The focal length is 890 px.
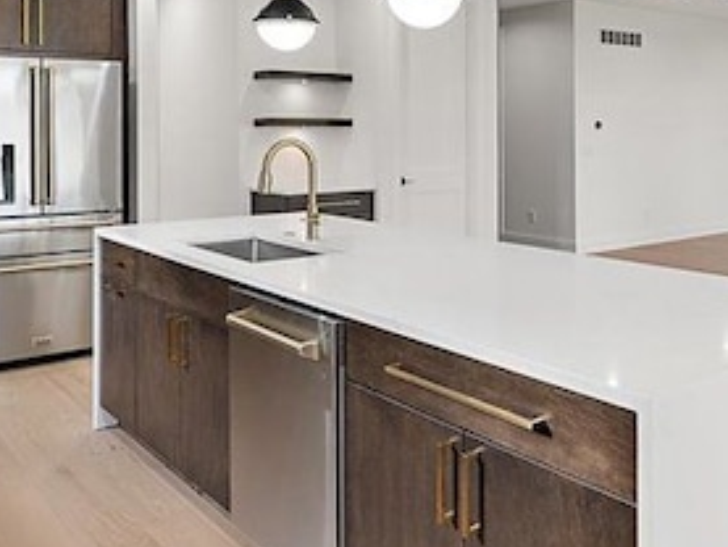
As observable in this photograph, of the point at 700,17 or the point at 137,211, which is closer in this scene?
the point at 137,211

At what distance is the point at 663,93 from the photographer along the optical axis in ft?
30.9

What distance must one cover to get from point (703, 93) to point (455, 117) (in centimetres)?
447

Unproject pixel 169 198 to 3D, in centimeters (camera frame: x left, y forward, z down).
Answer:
(139, 648, -56)

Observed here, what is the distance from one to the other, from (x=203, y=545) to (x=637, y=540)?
176 cm

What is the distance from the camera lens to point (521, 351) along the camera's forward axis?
69.7 inches

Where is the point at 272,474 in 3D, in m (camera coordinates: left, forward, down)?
(0.26, 2.67, 0.55)

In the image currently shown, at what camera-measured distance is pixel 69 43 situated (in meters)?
5.03

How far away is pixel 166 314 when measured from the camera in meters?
3.29

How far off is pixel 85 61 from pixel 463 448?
12.6 ft

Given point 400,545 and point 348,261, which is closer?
point 400,545

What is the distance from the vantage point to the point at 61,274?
5061 millimetres

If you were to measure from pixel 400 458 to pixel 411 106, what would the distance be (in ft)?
15.2

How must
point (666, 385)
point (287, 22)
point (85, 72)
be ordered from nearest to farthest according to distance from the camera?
point (666, 385), point (287, 22), point (85, 72)

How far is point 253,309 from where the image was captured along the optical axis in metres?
2.69

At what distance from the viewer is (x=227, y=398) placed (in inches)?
115

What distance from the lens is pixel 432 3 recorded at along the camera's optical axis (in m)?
2.87

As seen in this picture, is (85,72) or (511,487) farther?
(85,72)

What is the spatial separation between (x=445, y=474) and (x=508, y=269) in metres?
0.86

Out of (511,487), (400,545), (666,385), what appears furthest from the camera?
(400,545)

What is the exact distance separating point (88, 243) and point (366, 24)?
8.44 ft

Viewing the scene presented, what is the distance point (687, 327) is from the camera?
192cm

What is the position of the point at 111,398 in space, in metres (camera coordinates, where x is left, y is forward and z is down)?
(1.03, 3.87, 0.49)
